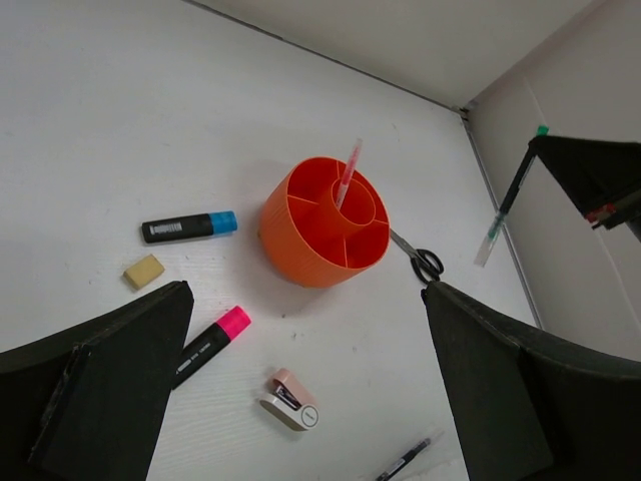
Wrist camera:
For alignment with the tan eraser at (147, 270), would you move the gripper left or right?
Left.

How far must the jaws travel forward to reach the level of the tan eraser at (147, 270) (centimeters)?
About 15 centimeters.

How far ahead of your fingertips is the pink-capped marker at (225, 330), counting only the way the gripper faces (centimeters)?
About 11 centimeters.

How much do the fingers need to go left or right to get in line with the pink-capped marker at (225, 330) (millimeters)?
95 millimeters to the left.

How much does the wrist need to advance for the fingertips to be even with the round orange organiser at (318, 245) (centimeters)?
About 21 centimeters.

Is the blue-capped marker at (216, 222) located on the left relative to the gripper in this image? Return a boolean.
True

